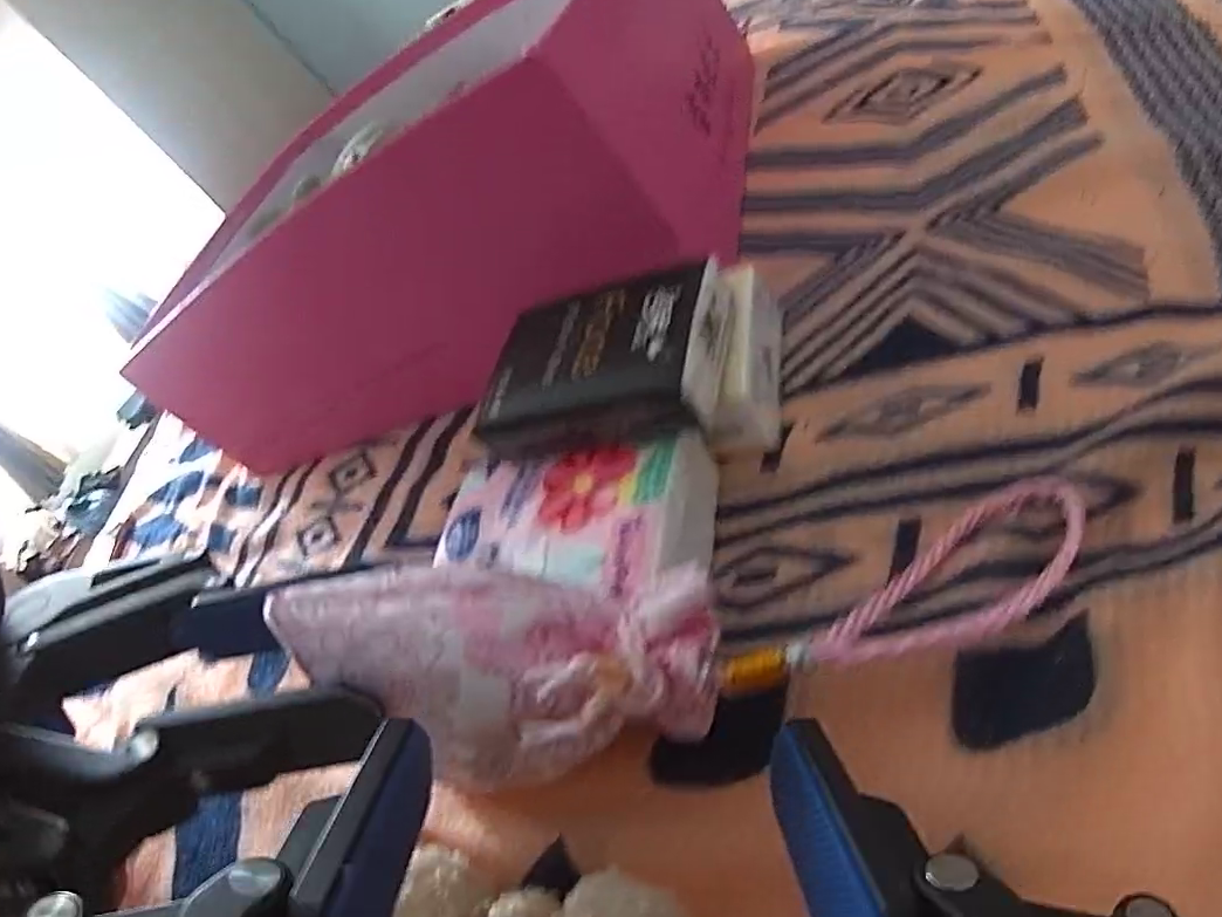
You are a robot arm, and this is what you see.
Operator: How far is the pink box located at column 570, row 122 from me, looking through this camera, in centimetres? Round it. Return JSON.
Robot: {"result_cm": 16}
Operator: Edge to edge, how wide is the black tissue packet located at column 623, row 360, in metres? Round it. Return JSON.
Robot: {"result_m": 0.07}
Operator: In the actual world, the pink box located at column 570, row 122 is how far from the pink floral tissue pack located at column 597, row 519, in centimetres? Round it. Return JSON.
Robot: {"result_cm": 10}
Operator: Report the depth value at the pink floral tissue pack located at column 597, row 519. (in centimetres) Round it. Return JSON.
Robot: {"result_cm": 17}
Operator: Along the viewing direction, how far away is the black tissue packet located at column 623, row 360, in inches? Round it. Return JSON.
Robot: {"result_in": 6}
